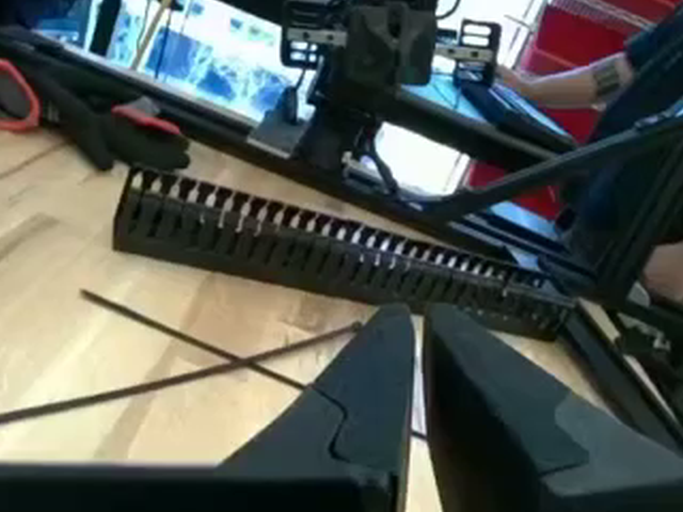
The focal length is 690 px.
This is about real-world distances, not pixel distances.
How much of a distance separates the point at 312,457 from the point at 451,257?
0.567 m

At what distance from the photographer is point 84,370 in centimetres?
35.5

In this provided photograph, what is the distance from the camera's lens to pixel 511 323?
0.614 m

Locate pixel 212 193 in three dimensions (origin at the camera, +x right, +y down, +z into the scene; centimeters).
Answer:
(-9.8, -4.8, 52.7)

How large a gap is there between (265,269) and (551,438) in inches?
18.26

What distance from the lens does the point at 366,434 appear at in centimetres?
6.5

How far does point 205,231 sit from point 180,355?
129mm

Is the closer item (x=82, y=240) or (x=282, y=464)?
(x=282, y=464)

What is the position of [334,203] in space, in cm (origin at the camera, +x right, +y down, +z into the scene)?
(-0.8, -5.6, 73.0)

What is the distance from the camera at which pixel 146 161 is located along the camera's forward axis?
0.618 metres

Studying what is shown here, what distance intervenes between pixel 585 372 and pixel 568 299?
0.272ft

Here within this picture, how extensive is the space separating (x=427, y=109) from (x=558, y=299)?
685 millimetres

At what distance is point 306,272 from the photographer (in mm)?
534

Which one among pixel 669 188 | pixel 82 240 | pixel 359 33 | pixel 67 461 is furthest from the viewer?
pixel 669 188

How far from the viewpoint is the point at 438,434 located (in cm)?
9.2

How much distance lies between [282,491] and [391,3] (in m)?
0.594

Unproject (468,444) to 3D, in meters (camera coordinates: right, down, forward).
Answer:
(0.014, 0.021, 0.078)

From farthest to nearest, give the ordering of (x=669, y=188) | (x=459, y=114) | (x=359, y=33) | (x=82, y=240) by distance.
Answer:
(x=459, y=114) → (x=669, y=188) → (x=359, y=33) → (x=82, y=240)

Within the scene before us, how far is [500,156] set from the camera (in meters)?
1.254

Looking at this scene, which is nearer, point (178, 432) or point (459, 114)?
point (178, 432)

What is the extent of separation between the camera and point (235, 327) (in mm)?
444

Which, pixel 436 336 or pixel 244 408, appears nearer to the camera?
pixel 436 336

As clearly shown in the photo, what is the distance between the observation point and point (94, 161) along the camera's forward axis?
1.918ft
